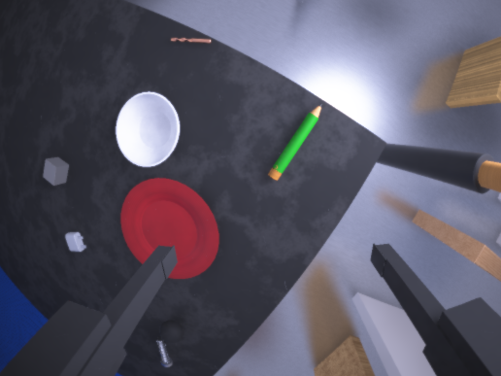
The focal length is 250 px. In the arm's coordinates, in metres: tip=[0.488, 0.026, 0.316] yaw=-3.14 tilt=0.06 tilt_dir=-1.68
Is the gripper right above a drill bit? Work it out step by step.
Drill bit: pixel (192, 40)
Spot straight below the gripper: (271, 169)
Error right in the picture ≈ -0.138 m
Error up in the picture ≈ 0.228 m
Picture right, in the arm's axes = (cos(yaw), sin(yaw)) = (cos(-3.14), sin(-3.14)) = (-1.000, -0.002)
Picture up, in the arm's axes = (-sin(yaw), cos(yaw)) = (0.002, -1.000)
Move = error right × picture right + error up × picture up = -0.138 × (-1.000, -0.002) + 0.228 × (0.002, -1.000) = (0.138, -0.228) m
Goal = tip + move = (0.488, 0.026) + (0.138, -0.228) = (0.626, -0.202) m
Distance to move = √(0.138² + (-0.228)²) = 0.267 m
Lined up (within 0.02 m)? 0.267 ≥ 0.02, so no
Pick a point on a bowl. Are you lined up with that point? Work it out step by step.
Bowl: pixel (148, 129)
Spot straight below the gripper: (271, 169)
Error right in the picture ≈ -0.221 m
Error up in the picture ≈ 0.071 m
Picture right, in the arm's axes = (cos(yaw), sin(yaw)) = (cos(-3.14), sin(-3.14)) = (-1.000, -0.002)
Picture up, in the arm's axes = (-sin(yaw), cos(yaw)) = (0.002, -1.000)
Move = error right × picture right + error up × picture up = -0.221 × (-1.000, -0.002) + 0.071 × (0.002, -1.000) = (0.221, -0.071) m
Goal = tip + move = (0.488, 0.026) + (0.221, -0.071) = (0.709, -0.045) m
Distance to move = √(0.221² + (-0.071)²) = 0.232 m
Lined up (within 0.02 m)? 0.232 ≥ 0.02, so no
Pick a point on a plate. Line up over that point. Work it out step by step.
Plate: pixel (169, 224)
Spot straight below the gripper: (271, 169)
Error right in the picture ≈ -0.191 m
Error up in the picture ≈ -0.105 m
Picture right, in the arm's axes = (cos(yaw), sin(yaw)) = (cos(-3.14), sin(-3.14)) = (-1.000, -0.002)
Picture up, in the arm's axes = (-sin(yaw), cos(yaw)) = (0.002, -1.000)
Move = error right × picture right + error up × picture up = -0.191 × (-1.000, -0.002) + (-0.105) × (0.002, -1.000) = (0.191, 0.105) m
Goal = tip + move = (0.488, 0.026) + (0.191, 0.105) = (0.679, 0.131) m
Distance to move = √(0.191² + 0.105²) = 0.218 m
Already lined up (within 0.02 m)? 0.218 ≥ 0.02, so no
